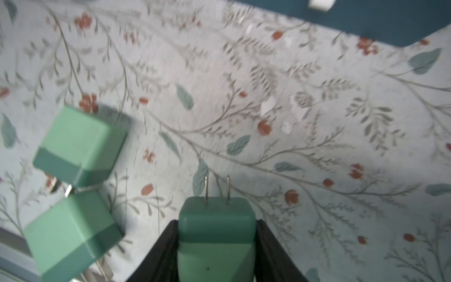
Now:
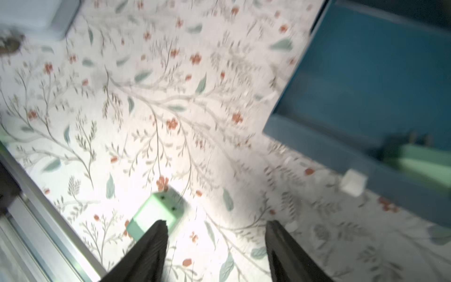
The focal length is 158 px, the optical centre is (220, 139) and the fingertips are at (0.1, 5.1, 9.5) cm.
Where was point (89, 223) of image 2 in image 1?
out of view
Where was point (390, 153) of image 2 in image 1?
out of view
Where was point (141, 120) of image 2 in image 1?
[34, 28]
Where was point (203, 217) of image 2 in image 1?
[156, 128]
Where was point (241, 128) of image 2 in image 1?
[183, 4]
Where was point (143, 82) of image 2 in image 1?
out of view
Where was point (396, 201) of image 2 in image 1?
[371, 37]
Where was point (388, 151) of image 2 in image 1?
out of view
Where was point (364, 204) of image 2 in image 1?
[343, 55]
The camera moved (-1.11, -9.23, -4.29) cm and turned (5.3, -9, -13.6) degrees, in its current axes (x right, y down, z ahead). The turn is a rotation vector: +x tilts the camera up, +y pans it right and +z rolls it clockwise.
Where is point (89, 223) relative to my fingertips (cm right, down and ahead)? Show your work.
Match in image 1: out of view, so can't triangulate
Estimated depth ≈ 20.4 cm
Right of the camera ≈ -16.9 cm
Down from the camera ≈ 10.1 cm
From the fingertips = (right, down, depth) - fingertips = (-16.9, 10.1, 20.4) - (0.1, 5.1, 9.5) = (-17.0, 5.0, 10.9) cm
Would closing now pinch that exact spot? no
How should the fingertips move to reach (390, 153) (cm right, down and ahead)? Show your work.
Match in image 1: out of view, so can't triangulate
Estimated depth ≈ 16.3 cm
Right of the camera = (x - centre x) × depth / focal length = (390 - 220) × 16.3 / 158 = 17.5 cm
Down from the camera = (y - centre y) × depth / focal length = (153 - 139) × 16.3 / 158 = 1.4 cm
From the fingertips = (right, down, depth) - fingertips = (17.5, 1.4, 16.3) - (0.1, 5.1, 9.5) = (17.4, -3.7, 6.8) cm
Would closing now pinch that exact spot? no
